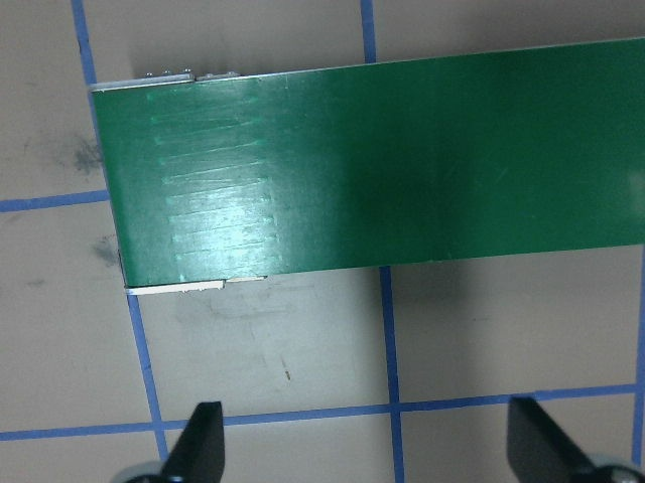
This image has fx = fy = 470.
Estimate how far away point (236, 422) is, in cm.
47.3
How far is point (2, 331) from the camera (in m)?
0.459
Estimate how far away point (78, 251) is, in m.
0.440
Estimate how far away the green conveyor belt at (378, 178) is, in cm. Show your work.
Physical size ≈ 15.0 cm
Edges: (368, 65), (387, 264)
Apparent size = √((387 - 368)² + (264 - 65)²) = 200 px
Depth = focal length · physical size / apparent size = 470 · 15.0 / 200 = 35.2 cm
